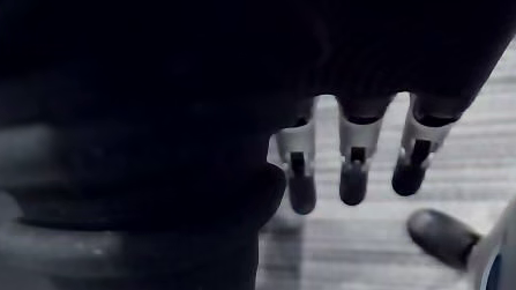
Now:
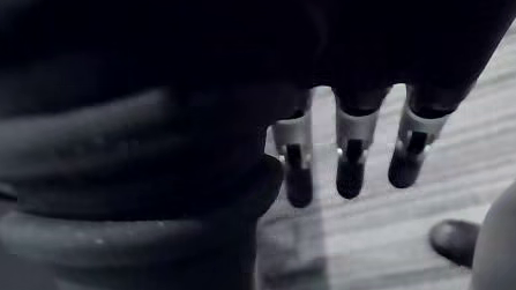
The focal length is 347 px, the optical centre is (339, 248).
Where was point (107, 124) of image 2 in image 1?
on the gripper
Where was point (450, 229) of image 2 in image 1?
[430, 218]
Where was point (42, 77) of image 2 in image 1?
on the gripper
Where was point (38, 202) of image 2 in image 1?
on the gripper
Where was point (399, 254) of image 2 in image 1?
[375, 233]
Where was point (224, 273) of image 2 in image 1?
on the gripper
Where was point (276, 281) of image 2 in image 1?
hidden
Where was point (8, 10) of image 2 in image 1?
on the gripper
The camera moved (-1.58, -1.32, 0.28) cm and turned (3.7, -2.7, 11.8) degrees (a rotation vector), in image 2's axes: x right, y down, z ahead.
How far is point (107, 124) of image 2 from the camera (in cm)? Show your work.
Match in image 1: it moves with the camera, so can't triangulate
Depth ≈ 4.3 cm
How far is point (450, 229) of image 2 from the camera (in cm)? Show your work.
Match in image 1: (430, 218)
Lens distortion: small
Without the rotation = (430, 218) rotated by (-3.7, 2.7, -11.8) degrees = (441, 220)
Disparity in x = 441 − 450 = -9 px, too small to triangulate
Depth ≈ 55.1 cm
